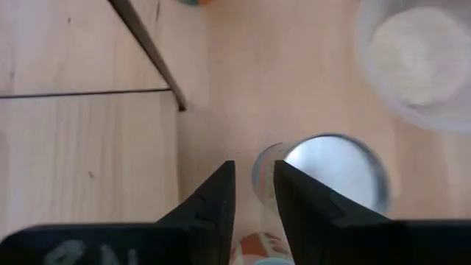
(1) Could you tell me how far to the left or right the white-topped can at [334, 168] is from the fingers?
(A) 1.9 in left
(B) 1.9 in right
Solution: (B)
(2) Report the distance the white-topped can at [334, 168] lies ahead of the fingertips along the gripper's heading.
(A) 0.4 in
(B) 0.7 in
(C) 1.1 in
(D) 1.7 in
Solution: (C)
